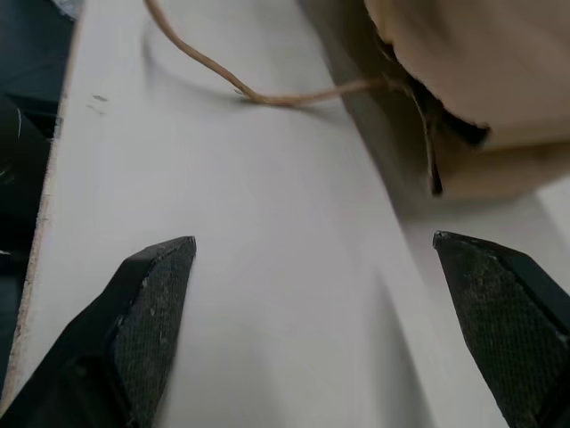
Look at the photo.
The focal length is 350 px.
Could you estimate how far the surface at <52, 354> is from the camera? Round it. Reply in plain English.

The distance between the lens and the surface at <52, 354> is 6 centimeters.

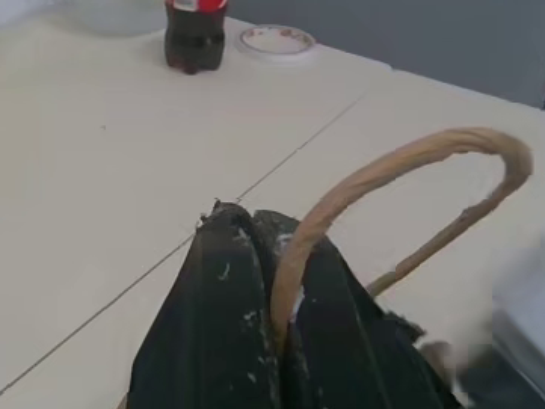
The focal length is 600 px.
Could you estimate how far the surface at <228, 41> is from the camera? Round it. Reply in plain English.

The distance between the lens and the surface at <228, 41> is 65 centimeters.

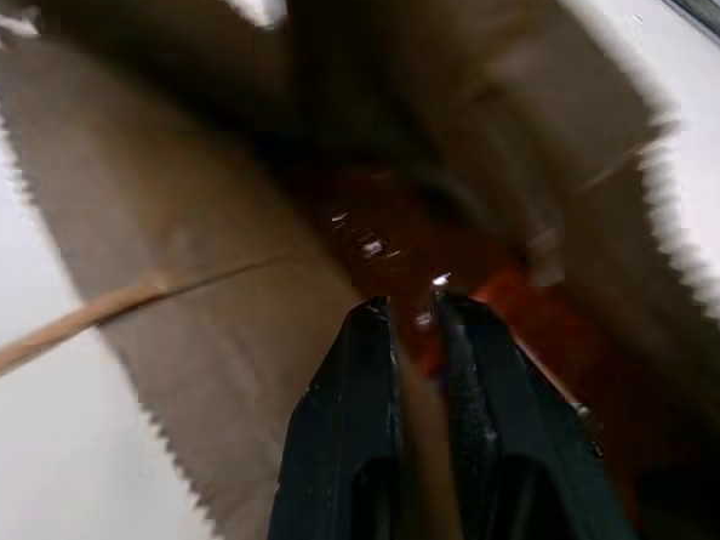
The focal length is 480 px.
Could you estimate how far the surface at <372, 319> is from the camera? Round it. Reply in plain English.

The distance between the lens and the surface at <372, 319> is 8 centimeters.

